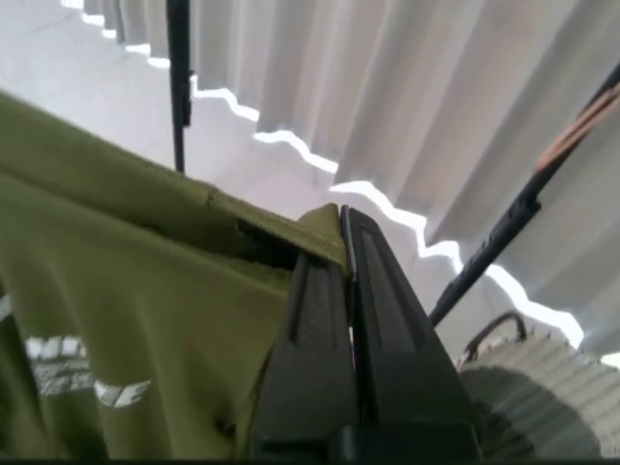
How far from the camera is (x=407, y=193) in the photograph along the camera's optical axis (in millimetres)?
1487

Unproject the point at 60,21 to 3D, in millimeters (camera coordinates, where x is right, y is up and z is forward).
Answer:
(-1225, 1034, 1998)

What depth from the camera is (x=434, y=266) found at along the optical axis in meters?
1.453

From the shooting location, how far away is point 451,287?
29.64 inches

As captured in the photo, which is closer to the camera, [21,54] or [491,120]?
[491,120]

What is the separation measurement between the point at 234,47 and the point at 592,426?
1.634m

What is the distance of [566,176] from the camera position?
111.3 cm

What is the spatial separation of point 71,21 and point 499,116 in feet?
6.677

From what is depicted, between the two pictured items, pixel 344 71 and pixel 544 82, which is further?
pixel 344 71

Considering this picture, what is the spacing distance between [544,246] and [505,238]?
0.775m

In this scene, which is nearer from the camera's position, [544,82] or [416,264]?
[544,82]

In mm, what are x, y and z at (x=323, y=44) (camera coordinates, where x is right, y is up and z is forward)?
(43, 623, 1379)

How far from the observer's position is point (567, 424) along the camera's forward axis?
89.5cm

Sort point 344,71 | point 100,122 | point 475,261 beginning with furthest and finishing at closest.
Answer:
point 100,122 > point 344,71 > point 475,261

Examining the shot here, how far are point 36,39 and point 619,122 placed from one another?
2274mm

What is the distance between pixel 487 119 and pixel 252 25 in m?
0.886

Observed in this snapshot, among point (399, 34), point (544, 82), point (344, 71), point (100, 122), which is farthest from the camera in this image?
point (100, 122)

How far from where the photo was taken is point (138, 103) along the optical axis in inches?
67.59

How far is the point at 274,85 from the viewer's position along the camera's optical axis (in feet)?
5.181

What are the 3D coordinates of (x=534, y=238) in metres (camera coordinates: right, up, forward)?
(0.686, -0.018, 1.284)

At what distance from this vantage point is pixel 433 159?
1.352 metres

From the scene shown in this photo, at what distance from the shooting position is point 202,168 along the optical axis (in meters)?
1.556

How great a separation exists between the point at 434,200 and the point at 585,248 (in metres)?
0.461
